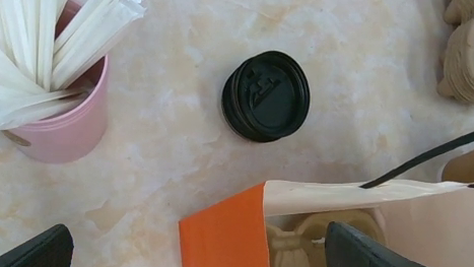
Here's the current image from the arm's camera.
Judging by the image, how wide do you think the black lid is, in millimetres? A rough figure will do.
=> 100 mm
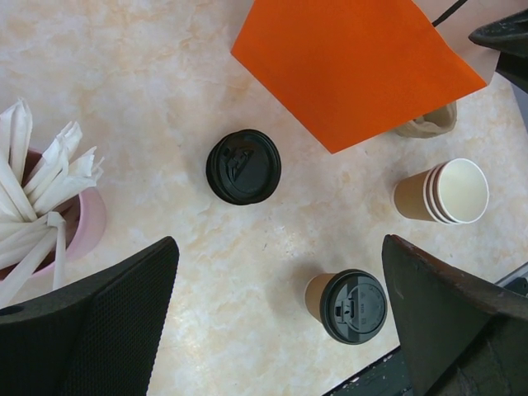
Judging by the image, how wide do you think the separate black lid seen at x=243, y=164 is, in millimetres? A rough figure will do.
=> 98 mm
